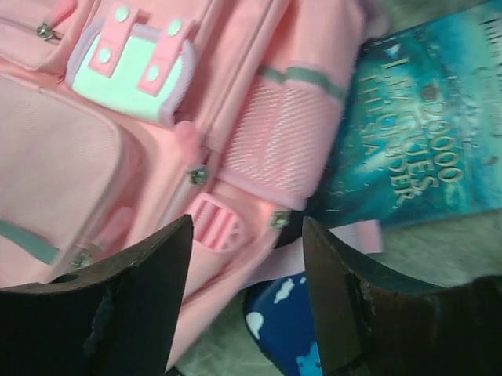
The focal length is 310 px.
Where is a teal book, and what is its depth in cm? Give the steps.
Position in the image: (416, 158)
Edge pixels: (406, 30), (406, 224)
Apparent size = 224 − 30 = 194 px
Actual size ≈ 15.3 cm
Distance from the camera = focal length × actual size ÷ apparent size = 310 × 15.3 ÷ 194 = 24.4 cm
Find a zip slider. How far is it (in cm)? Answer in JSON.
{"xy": [49, 23], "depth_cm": 24.1}
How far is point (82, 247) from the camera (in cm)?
18.2
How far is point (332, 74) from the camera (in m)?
0.20
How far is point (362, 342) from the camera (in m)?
0.06
